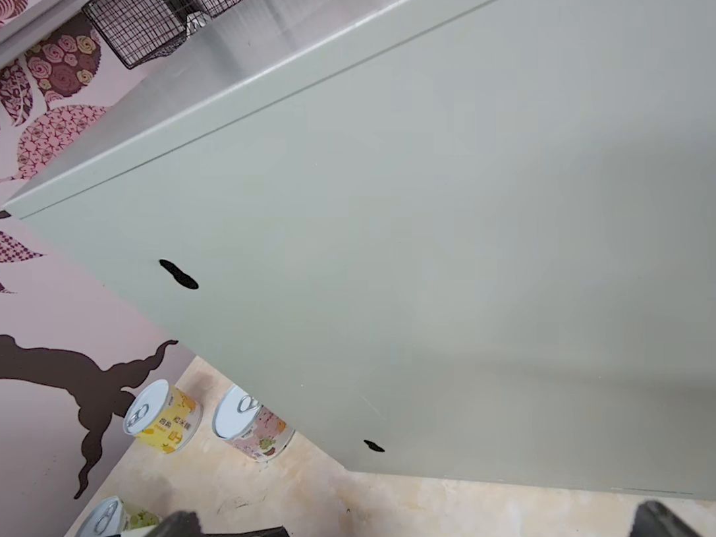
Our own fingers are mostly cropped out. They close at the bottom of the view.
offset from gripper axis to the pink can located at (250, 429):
left 17.4 centimeters, down 27.1 centimeters
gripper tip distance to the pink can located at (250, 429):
44.3 centimeters
